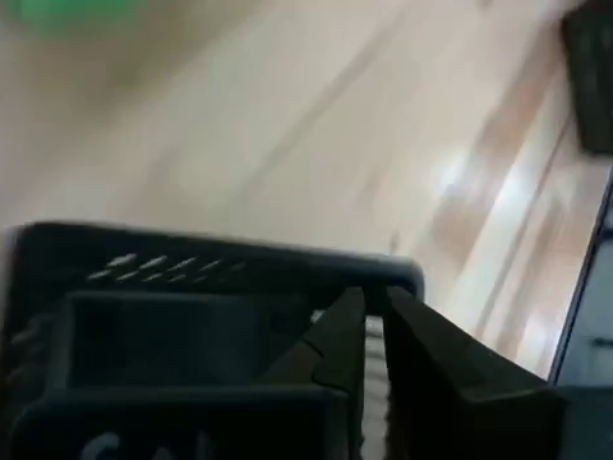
| deeper of point <101, 206> and point <437, 187> | point <437, 187> |
| point <526, 270> camera distance | 0.281 m |
| distance point <101, 206> to point <437, 187> | 0.167 m |
| lens-to-point <568, 138> distance | 0.330 m |
| point <63, 127> distance from viewpoint | 0.126 m |
| range to point <344, 318> | 0.084 m |
